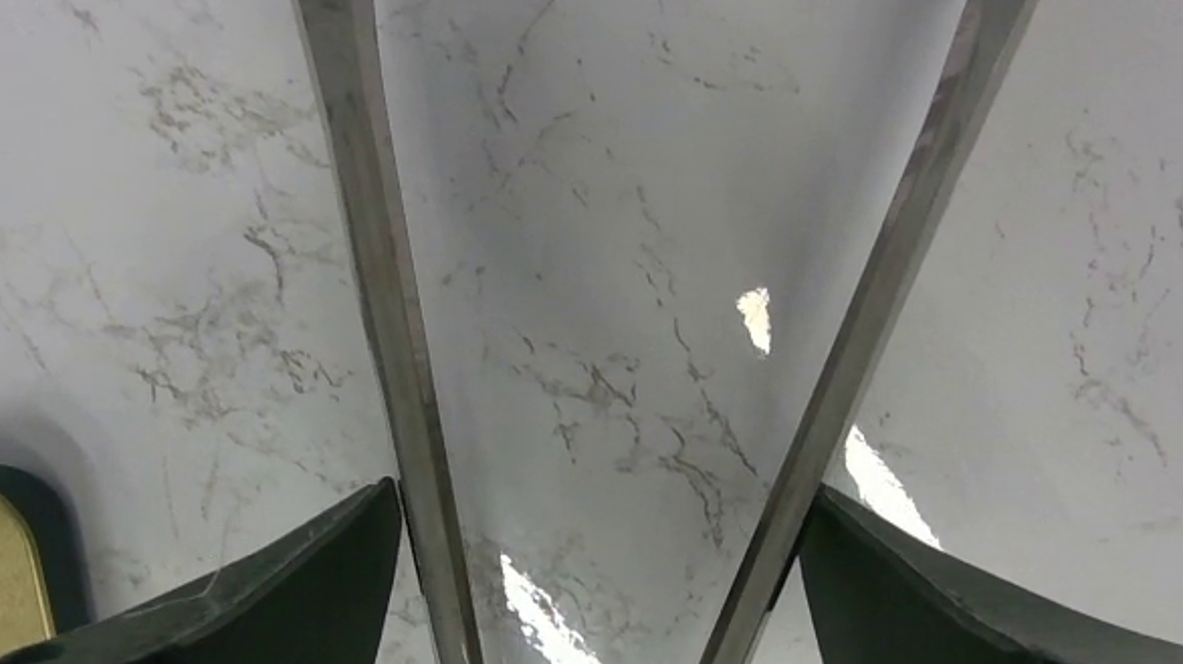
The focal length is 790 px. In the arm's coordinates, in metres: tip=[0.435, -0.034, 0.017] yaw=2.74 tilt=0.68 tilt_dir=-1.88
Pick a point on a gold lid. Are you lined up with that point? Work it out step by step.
Gold lid: pixel (5, 590)
Where the gripper would land, going straight down: (596, 496)
Error right in the picture ≈ -0.124 m
Error up in the picture ≈ -0.023 m
Picture right, in the arm's axes = (cos(yaw), sin(yaw)) = (cos(2.74), sin(2.74)) = (-0.920, 0.391)
Picture up, in the arm's axes = (-sin(yaw), cos(yaw)) = (-0.391, -0.920)
Move = error right × picture right + error up × picture up = -0.124 × (-0.920, 0.391) + (-0.023) × (-0.391, -0.920) = (0.123, -0.027) m
Goal = tip + move = (0.435, -0.034) + (0.123, -0.027) = (0.558, -0.061) m
Distance to move = √(0.123² + (-0.027)²) = 0.126 m
Lined up (within 0.02 m)? 0.126 ≥ 0.02, so no
